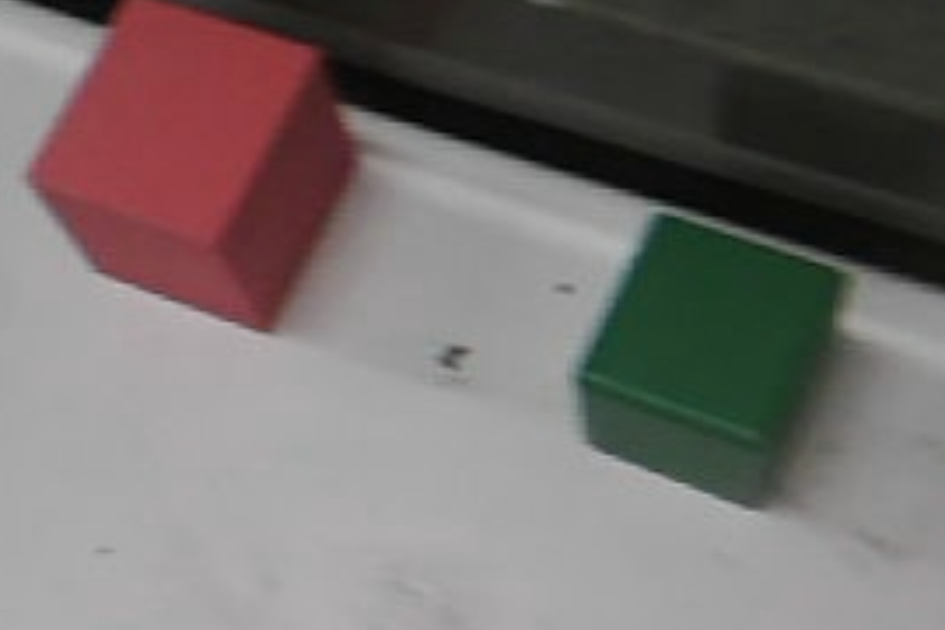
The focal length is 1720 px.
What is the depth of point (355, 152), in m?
0.488
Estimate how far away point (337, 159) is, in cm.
48.0
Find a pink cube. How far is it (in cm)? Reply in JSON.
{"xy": [197, 159], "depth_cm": 43.9}
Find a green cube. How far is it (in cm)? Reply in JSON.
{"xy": [701, 362], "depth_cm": 40.1}
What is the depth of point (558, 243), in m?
0.473
